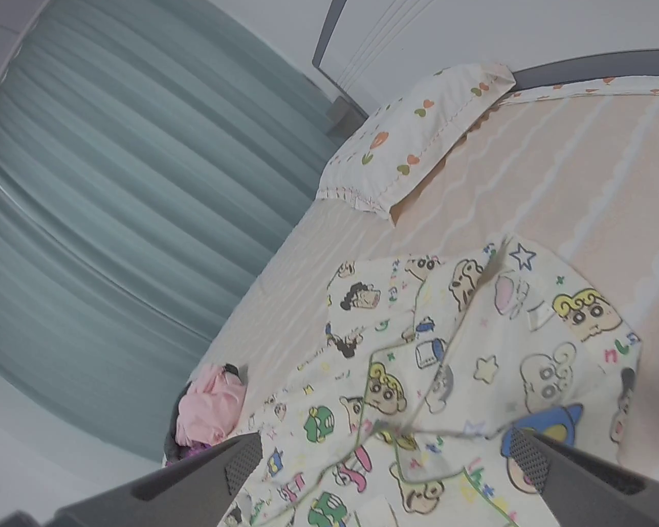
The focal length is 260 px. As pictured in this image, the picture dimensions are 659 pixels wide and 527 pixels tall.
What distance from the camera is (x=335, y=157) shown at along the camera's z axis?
2.996 ft

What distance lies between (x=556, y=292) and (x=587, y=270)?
1.50 inches

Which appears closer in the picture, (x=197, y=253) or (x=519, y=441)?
(x=519, y=441)

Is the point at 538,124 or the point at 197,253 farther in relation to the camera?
the point at 197,253

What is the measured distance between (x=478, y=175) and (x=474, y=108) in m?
0.203

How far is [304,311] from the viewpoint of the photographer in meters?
0.541

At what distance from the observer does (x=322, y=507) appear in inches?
7.36

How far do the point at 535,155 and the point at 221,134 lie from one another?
1.555 metres

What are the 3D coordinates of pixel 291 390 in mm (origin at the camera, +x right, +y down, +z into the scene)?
(-58, 177, 351)

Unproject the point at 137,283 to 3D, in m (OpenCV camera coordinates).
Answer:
(-1.224, 0.084, 1.525)

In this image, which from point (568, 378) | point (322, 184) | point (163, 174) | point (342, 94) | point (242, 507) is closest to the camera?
point (568, 378)

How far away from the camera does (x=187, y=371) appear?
174.7cm

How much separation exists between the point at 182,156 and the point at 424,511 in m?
1.737

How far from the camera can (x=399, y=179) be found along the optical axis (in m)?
0.443

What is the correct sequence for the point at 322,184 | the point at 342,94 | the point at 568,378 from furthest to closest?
1. the point at 342,94
2. the point at 322,184
3. the point at 568,378

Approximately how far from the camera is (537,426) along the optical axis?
0.305 feet

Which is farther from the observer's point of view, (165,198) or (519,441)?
(165,198)

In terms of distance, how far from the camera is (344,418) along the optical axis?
9.71 inches

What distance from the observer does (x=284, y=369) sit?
45.6cm

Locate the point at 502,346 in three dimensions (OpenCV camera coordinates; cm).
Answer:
(12.6, 5.8, 16.1)

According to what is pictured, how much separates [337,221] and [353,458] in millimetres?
611

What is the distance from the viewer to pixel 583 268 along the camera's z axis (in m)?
0.147

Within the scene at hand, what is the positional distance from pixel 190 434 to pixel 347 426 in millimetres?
444
